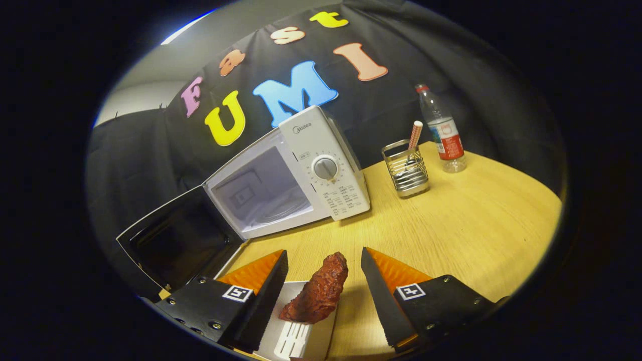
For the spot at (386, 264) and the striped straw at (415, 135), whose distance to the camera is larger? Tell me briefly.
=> The striped straw at (415, 135) is the farther one.
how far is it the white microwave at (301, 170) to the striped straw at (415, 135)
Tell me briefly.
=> Approximately 215mm.
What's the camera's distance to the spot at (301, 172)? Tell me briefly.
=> Close to 304mm.
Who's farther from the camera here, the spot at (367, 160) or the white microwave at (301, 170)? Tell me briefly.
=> Looks like the spot at (367, 160).
